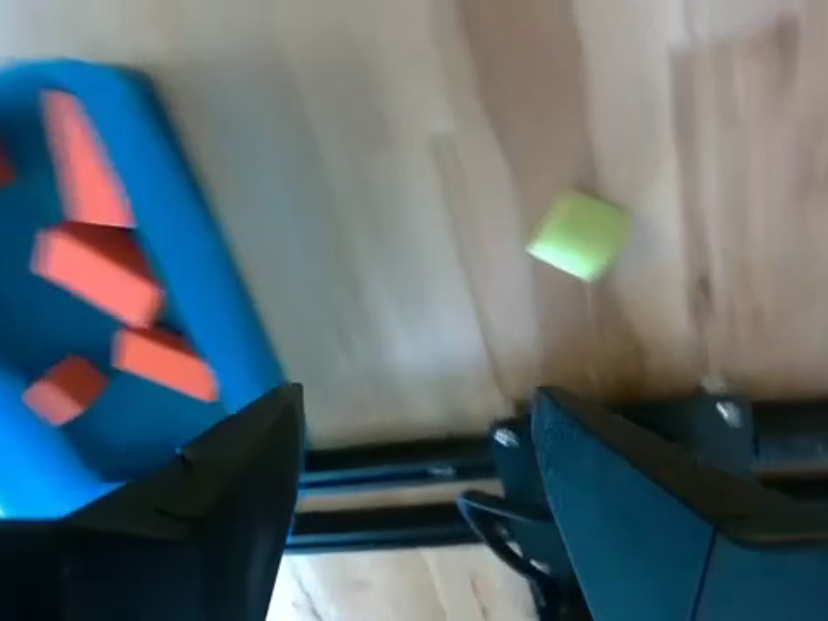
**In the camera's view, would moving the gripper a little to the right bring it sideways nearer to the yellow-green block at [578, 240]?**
yes

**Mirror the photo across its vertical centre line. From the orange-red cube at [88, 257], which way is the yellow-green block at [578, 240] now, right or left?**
left

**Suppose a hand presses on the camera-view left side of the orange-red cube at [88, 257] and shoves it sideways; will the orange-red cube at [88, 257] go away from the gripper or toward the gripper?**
toward the gripper

